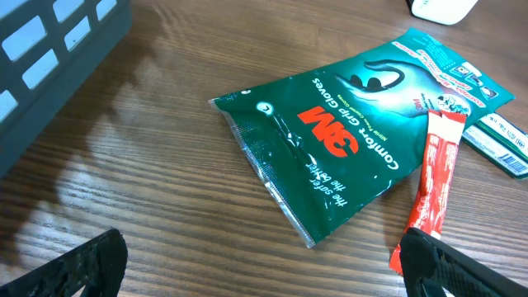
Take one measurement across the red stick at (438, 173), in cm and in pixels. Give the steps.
Real size: about 2.6 cm
Endpoints: (421, 170), (451, 176)
Size in pixels = sqrt((451 - 421)^2 + (176 - 170)^2) = 31 px
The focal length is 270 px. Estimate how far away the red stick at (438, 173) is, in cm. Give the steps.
Distance from the camera = focal length * real size / size in pixels = 270 * 2.6 / 31 = 22.6 cm
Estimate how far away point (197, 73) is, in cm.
24.6
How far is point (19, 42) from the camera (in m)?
0.144
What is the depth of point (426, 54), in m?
0.296
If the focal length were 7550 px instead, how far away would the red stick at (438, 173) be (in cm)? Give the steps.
Distance from the camera = focal length * real size / size in pixels = 7550 * 2.6 / 31 = 633.2 cm
